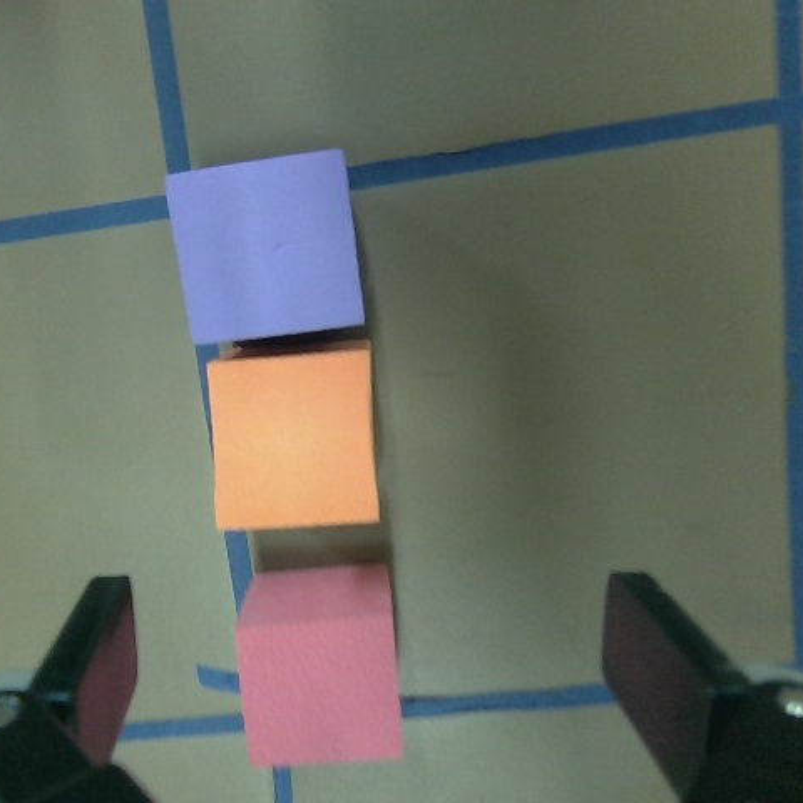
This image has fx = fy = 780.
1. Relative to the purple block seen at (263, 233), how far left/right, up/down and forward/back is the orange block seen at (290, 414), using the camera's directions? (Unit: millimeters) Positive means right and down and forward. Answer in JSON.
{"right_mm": 9, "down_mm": 61, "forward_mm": 13}
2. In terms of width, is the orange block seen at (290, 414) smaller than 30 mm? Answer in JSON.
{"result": false}
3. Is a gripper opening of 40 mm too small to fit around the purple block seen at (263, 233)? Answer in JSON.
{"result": true}
